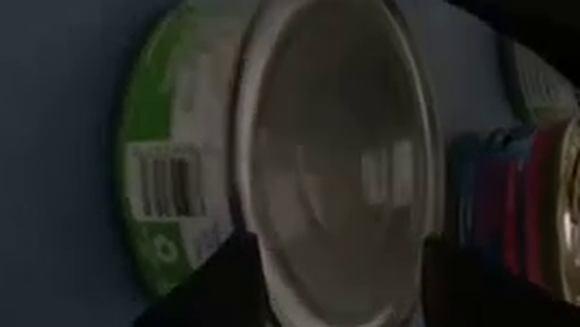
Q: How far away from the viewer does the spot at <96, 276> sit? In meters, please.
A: Maybe 0.141m.
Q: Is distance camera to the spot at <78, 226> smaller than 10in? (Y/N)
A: Y
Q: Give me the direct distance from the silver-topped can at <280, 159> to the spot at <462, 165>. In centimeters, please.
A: Roughly 14.5cm in a straight line.
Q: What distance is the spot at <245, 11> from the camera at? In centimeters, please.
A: 13.5cm.
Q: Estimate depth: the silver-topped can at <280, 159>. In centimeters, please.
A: Around 14.0cm.
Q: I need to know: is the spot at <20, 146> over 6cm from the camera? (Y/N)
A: Y
